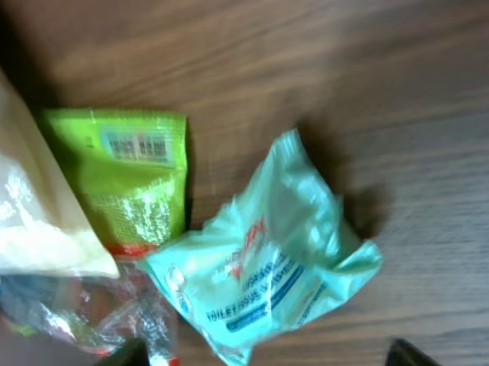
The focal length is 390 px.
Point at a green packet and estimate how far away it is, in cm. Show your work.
Pixel: (116, 146)
Opposite edges: (114, 110), (114, 254)
Size in the image = 254 - 110 = 144 px
Real size ~ 7.5 cm
Distance from the camera = focal length * real size / size in the image = 390 * 7.5 / 144 = 20.3 cm
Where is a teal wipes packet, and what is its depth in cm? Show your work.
Pixel: (253, 273)
Opposite edges: (223, 207), (321, 314)
Size in the image = sqrt((321 - 223)**2 + (314 - 207)**2) = 145 px
Real size ~ 6.5 cm
Distance from the camera = focal length * real size / size in the image = 390 * 6.5 / 145 = 17.5 cm
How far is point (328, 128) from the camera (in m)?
0.163
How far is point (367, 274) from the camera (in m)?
0.160
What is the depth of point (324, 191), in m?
0.155
